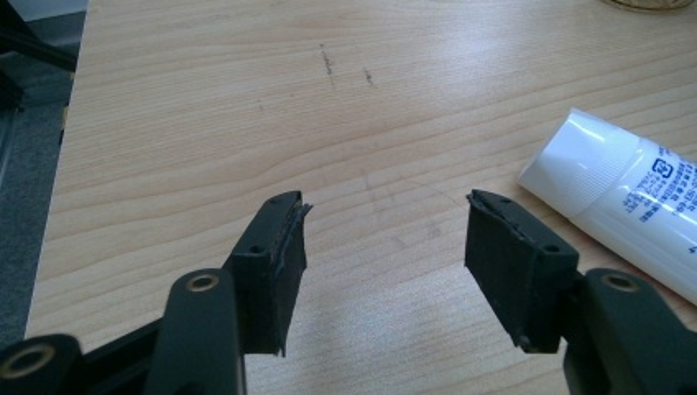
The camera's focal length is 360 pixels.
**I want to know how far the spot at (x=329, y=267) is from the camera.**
14.7 centimeters

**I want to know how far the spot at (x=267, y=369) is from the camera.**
12.8 centimeters

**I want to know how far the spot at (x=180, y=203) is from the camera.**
16.7 centimeters

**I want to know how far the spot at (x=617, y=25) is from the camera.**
22.3 centimeters

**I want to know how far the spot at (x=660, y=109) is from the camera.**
18.5 centimeters

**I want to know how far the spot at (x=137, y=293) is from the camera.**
14.5 centimeters

